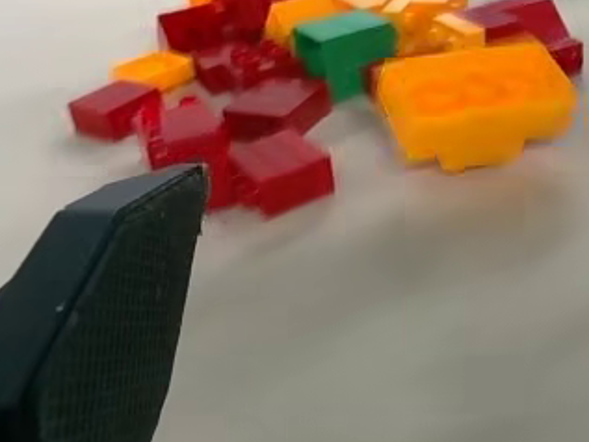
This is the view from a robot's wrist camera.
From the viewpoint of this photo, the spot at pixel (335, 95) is 34.2 centimetres away.
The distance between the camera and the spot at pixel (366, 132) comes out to 31.4 centimetres.
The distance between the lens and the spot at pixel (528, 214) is 24.2 centimetres.
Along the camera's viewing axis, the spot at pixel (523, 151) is 27.9 centimetres out.
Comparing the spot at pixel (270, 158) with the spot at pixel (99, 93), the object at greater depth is the spot at pixel (99, 93).
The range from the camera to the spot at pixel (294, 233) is 25.7 centimetres.
